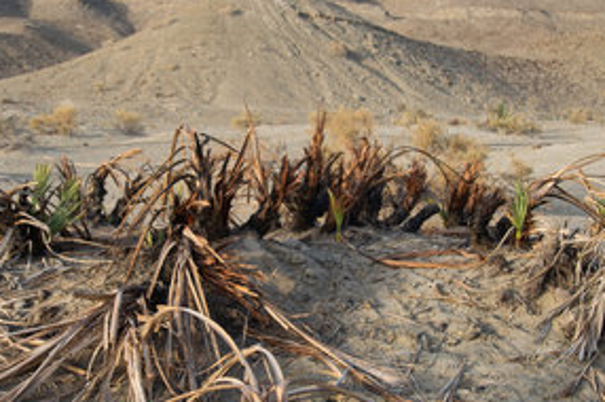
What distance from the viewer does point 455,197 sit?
4.18 metres

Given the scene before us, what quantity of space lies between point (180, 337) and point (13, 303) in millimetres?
866

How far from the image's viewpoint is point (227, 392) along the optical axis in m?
2.54

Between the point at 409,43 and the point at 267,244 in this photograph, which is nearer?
the point at 267,244

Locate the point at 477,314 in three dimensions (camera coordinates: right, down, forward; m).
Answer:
(0.81, 0.53, 3.23)

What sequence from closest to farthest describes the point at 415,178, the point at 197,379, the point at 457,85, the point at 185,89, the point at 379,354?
the point at 197,379
the point at 379,354
the point at 415,178
the point at 185,89
the point at 457,85

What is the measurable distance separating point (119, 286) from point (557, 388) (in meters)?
1.80

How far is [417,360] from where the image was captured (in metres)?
2.85

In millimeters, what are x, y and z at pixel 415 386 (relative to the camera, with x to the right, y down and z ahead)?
(434, 723, 2654)

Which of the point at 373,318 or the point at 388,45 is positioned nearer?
the point at 373,318

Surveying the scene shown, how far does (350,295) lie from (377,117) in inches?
767

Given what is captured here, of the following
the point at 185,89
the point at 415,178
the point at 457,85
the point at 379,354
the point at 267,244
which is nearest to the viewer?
the point at 379,354

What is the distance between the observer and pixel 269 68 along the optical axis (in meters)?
24.7

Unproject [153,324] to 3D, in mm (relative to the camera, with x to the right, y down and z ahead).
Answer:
(-550, 454, 2407)

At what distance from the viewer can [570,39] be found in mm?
40203

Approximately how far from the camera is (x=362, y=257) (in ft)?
12.0

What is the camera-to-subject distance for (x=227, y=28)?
27.4m

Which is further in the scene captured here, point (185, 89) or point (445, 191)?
point (185, 89)

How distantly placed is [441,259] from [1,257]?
7.42 ft

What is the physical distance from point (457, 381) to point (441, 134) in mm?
12520

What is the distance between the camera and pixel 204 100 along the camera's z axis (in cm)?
2193

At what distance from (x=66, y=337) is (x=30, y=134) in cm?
1293

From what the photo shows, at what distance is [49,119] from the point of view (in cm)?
1576
